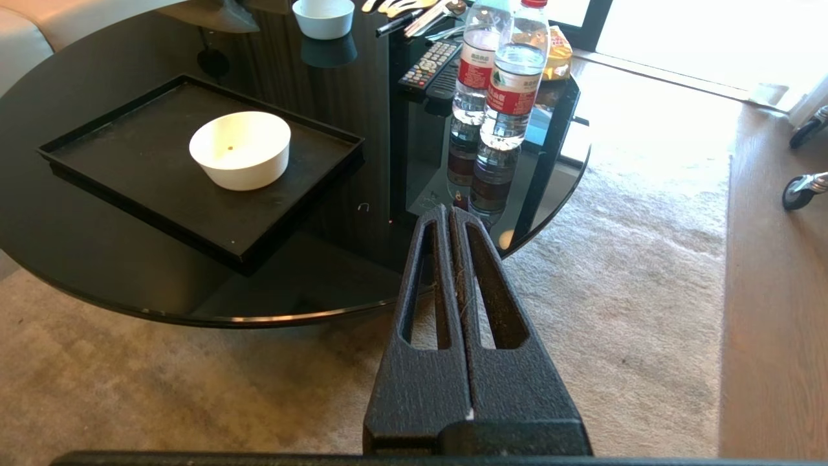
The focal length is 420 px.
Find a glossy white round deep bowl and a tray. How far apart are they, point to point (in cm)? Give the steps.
Glossy white round deep bowl: pixel (240, 144), depth ≈ 56.4 cm
Tray: pixel (121, 157), depth ≈ 55.0 cm
Gap in the image plane ≈ 15.4 cm
Depth gap = 56.4 − 55.0 = 1.4 cm
Distance = √(gap in the image plane² + depth gap²) = √(15.4² + 1.4²) = 15.5 cm
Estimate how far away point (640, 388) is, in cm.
81.1
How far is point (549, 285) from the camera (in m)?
0.97
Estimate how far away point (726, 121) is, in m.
1.45
